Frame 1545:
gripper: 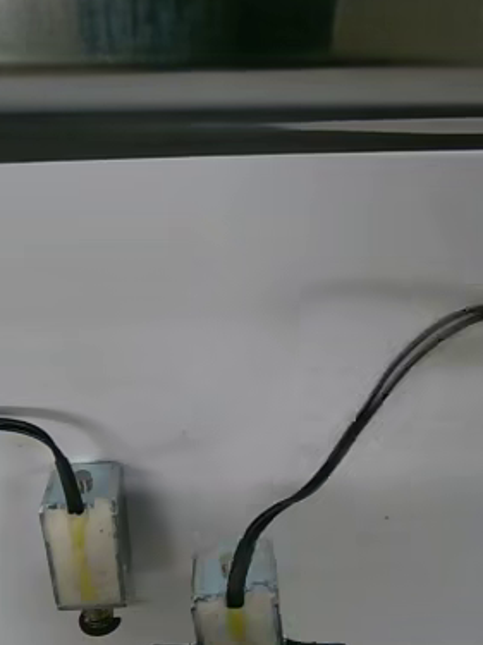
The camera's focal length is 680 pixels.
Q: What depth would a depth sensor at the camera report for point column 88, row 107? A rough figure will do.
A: 7 centimeters
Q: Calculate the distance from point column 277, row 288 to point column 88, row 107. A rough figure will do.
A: 4 centimeters
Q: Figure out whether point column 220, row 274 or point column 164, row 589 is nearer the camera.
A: Point column 220, row 274
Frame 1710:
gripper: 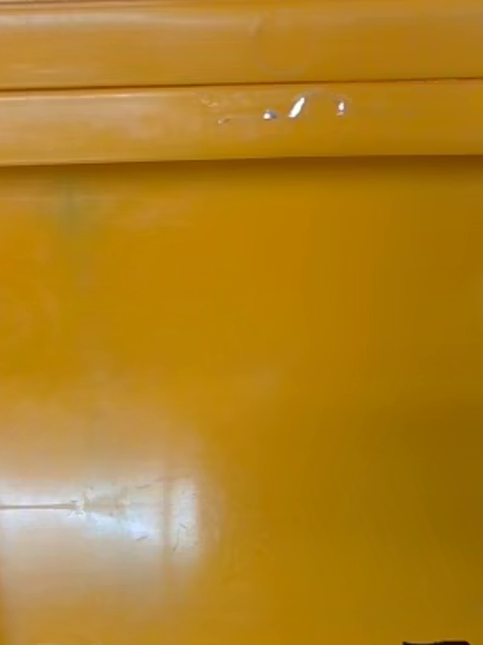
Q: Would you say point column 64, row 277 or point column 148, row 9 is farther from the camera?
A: Point column 64, row 277
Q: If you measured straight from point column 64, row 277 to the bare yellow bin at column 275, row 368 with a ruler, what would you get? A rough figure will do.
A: 8 centimeters
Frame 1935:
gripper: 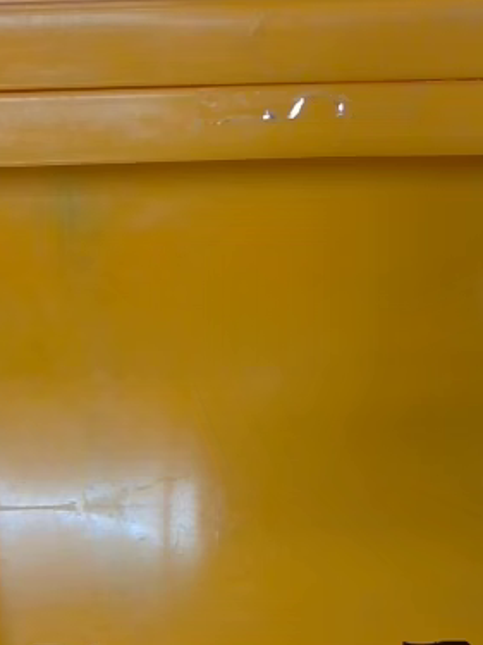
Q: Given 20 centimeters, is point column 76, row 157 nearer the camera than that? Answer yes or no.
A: Yes
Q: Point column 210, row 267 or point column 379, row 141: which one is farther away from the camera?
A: Point column 210, row 267
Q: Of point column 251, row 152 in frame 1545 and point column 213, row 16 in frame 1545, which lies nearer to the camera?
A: Point column 213, row 16 in frame 1545
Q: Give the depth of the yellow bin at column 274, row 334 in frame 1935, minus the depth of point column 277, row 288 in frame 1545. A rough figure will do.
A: 14 centimeters
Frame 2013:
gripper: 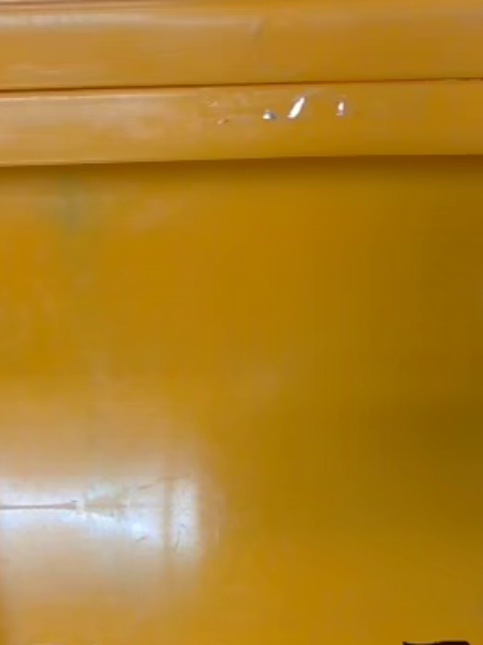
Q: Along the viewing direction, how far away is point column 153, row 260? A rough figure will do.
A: 22 centimeters
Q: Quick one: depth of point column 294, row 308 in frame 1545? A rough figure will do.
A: 10 centimeters
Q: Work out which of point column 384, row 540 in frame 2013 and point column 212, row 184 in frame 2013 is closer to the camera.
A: Point column 212, row 184 in frame 2013
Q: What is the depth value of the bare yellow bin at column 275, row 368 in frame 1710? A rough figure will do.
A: 24 centimeters
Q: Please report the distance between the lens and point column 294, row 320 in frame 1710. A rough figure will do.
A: 23 centimeters
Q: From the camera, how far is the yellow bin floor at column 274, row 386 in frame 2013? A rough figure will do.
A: 24 centimeters
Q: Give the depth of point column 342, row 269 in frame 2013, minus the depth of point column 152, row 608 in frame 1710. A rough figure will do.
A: -6 centimeters
